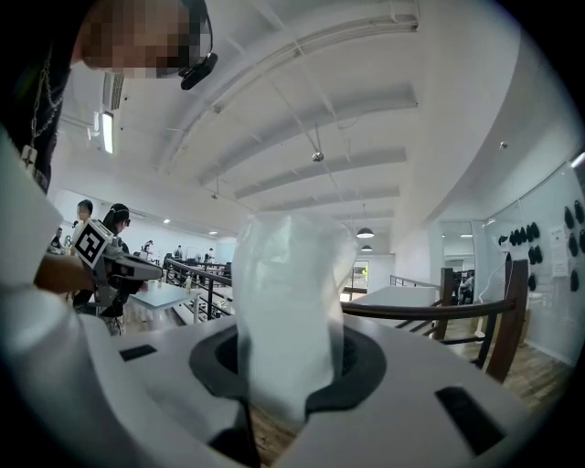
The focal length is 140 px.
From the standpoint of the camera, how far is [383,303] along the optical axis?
5.362ft

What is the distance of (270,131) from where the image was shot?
7.195 feet

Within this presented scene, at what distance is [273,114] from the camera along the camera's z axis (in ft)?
6.02

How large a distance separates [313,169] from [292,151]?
2.618ft

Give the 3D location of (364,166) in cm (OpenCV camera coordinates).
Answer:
(164.9, -158.5, 279.1)

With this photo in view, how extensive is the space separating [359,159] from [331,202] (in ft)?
6.11

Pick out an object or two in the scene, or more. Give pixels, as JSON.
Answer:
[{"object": "tissue pack", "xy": [288, 301]}]

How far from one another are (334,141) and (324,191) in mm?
1964

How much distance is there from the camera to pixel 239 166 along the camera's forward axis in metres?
3.22

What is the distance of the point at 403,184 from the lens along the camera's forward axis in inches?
117.46

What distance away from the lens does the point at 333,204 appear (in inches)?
189.12

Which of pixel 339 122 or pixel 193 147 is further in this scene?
pixel 193 147

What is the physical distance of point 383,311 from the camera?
671mm

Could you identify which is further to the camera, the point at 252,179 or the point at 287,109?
the point at 252,179

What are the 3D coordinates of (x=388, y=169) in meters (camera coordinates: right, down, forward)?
(2.357, -1.617, 2.800)

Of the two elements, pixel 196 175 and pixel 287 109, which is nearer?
pixel 287 109

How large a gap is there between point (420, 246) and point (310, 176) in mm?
3102

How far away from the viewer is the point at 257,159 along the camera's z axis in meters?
3.01
